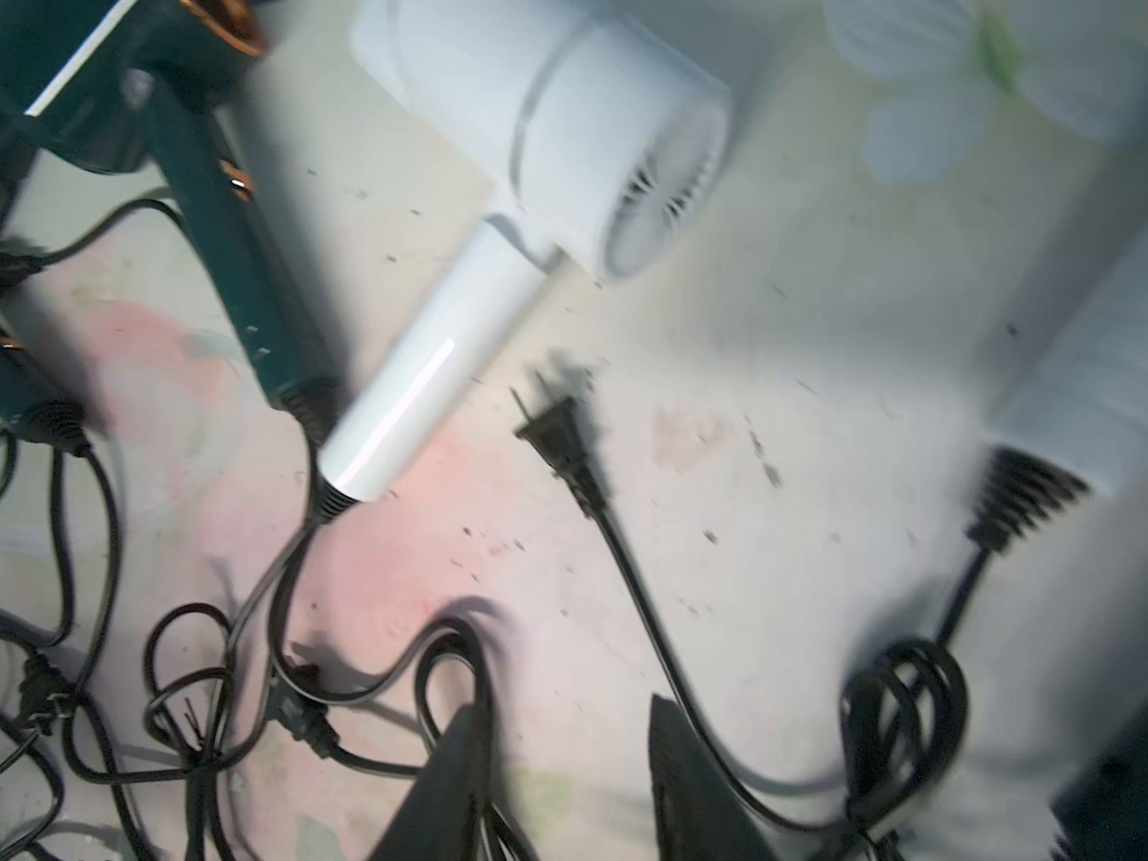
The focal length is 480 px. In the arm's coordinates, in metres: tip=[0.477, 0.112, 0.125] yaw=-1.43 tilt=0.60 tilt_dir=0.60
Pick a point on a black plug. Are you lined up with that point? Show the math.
Black plug: at (554, 432)
Where the gripper would land if lowered vertically: (630, 594)
Offset right in the image ≈ -0.030 m
Offset up in the image ≈ 0.062 m
Image right, in the arm's axes = (cos(yaw), sin(yaw)) = (cos(-1.43), sin(-1.43)) = (0.140, -0.990)
Image up, in the arm's axes = (-sin(yaw), cos(yaw)) = (0.990, 0.140)
Move = offset right × image right + offset up × image up = -0.030 × (0.140, -0.990) + 0.062 × (0.990, 0.140) = (0.057, 0.038) m
New position = tip + move = (0.477, 0.112) + (0.057, 0.038) = (0.534, 0.150) m
Length of the move = √(0.057² + 0.038²) = 0.069 m
Lined up (within 0.02 m)? 0.069 ≥ 0.02, so no
